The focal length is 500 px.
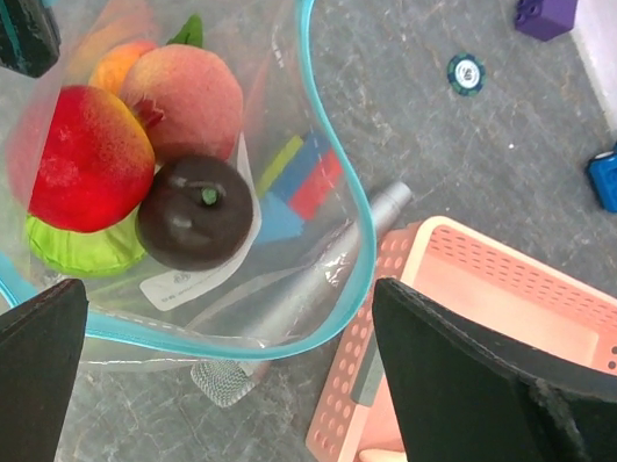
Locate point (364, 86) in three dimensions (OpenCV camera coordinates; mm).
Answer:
(47, -127, 453)

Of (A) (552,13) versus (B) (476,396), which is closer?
(B) (476,396)

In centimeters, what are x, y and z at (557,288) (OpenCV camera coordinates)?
(19.8, 4.6, 43.7)

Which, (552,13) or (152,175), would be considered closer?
(152,175)

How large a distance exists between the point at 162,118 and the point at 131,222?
0.065m

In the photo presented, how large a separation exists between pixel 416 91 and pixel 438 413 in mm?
408

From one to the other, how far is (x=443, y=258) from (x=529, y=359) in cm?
37.9

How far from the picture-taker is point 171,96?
25.7 cm

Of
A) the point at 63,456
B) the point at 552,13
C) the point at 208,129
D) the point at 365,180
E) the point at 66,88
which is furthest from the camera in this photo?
the point at 552,13

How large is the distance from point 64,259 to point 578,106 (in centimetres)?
51.3

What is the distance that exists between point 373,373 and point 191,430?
14.9 cm

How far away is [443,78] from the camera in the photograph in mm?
486

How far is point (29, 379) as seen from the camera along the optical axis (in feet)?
0.327

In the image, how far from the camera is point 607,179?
0.532m

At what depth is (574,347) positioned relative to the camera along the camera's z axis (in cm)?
53.1

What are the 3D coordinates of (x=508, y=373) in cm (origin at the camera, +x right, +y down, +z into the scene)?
(3.1, 2.3, 8.5)

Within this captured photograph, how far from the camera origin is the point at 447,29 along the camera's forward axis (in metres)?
0.490

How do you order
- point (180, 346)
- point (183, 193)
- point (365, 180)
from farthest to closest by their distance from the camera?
point (365, 180) → point (183, 193) → point (180, 346)

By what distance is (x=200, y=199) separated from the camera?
0.811ft

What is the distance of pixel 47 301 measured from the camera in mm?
113

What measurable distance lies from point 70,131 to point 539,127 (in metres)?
0.462

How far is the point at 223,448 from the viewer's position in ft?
1.279

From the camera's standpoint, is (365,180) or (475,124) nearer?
(365,180)
